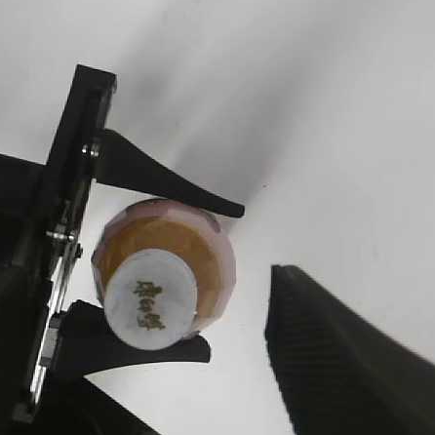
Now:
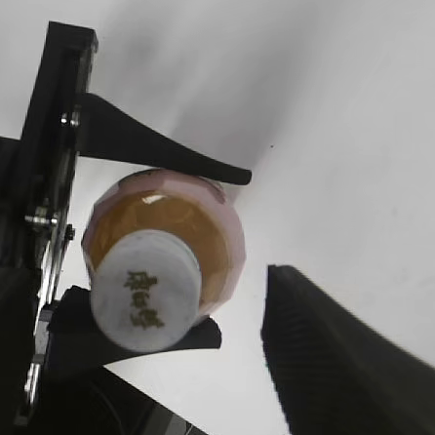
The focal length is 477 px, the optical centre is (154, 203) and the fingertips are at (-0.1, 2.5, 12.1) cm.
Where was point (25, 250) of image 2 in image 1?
[42, 262]
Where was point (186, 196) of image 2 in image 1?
[187, 224]
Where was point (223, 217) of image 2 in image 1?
[218, 244]
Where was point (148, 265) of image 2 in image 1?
[154, 277]
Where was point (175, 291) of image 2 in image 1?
[176, 299]
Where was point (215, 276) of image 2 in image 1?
[208, 293]
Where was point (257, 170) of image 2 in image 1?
[249, 206]
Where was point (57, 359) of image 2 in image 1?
[64, 362]
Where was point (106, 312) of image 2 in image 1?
[117, 314]
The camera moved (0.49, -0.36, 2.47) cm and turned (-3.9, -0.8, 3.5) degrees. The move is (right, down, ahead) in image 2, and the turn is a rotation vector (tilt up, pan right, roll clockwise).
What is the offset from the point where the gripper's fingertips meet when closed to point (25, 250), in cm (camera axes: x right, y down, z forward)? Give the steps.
Same point in image 1: (42, 262)
Lens distortion: small
Corrected for the turn = (42, 262) rotated by (3.9, 0.8, -3.5) degrees = (52, 236)
Parallax in x = 52 - 25 = 27 px
Pixels from centre = 52 - 154 = -102 px
Depth = (focal length * move right - pixels from centre * move ahead) / parallax = (477 * 0.49 - (-102) * 2.47) / 27 = (233.73 - (-251.94)) / 27 = 485.67 / 27 = 18.0 cm
Right of the camera = (x - centre x) * depth / focal length = (25 - 154) * 18.0 / 477 = -4.9 cm
Down from the camera = (y - centre y) * depth / focal length = (250 - 203) * 18.0 / 477 = 1.8 cm
From the fingertips = (right, down, depth) - fingertips = (-4.9, 1.8, 18.0) - (-0.1, 2.5, 12.1) = (-4.8, -0.7, 5.9) cm
Between the fingers? no
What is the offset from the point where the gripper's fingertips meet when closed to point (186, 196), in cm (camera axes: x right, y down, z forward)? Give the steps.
Same point in image 1: (187, 224)
Lens distortion: small
Corrected for the turn = (187, 224) rotated by (3.9, 0.8, -3.5) degrees = (194, 189)
Parallax in x = 194 - 186 = 8 px, too small to triangulate
Depth ~ 16.7 cm
Right of the camera = (x - centre x) * depth / focal length = (186 - 154) * 16.7 / 477 = 1.1 cm
Down from the camera = (y - centre y) * depth / focal length = (196 - 203) * 16.7 / 477 = -0.2 cm
From the fingertips = (right, down, depth) - fingertips = (1.1, -0.2, 16.7) - (-0.1, 2.5, 12.1) = (1.2, -2.7, 4.6) cm
Between the fingers? no
